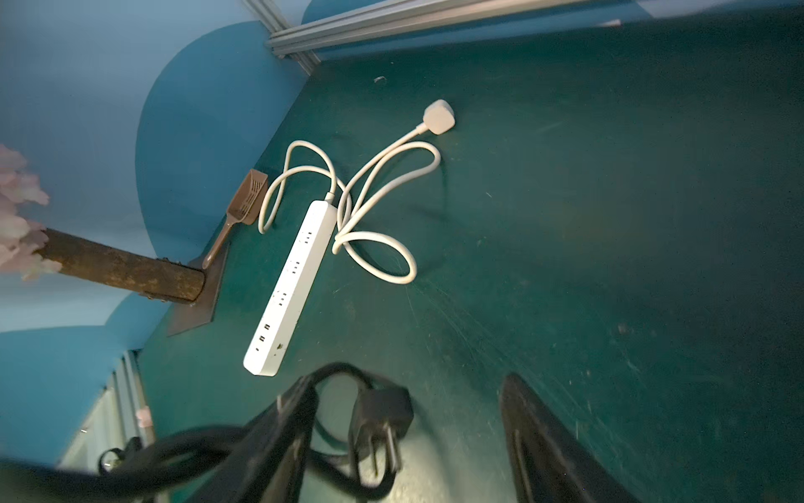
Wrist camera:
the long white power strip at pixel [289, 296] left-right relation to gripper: Left.
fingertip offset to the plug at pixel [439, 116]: 4 cm right, 6 cm up and 32 cm forward.
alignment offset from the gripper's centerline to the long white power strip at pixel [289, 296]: 15 cm left and 14 cm down.
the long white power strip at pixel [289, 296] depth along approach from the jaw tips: 24 cm.
